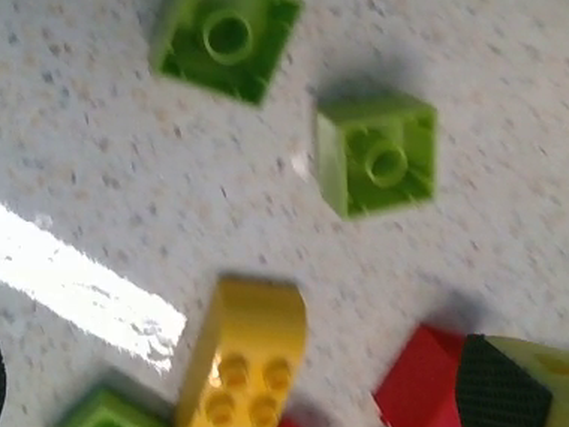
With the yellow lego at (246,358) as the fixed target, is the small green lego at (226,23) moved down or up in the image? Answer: Down
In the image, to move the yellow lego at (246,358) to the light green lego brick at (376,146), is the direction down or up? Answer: Up
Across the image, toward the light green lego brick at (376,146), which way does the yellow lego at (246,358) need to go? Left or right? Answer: Right
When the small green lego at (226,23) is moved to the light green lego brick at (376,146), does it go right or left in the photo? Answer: Right
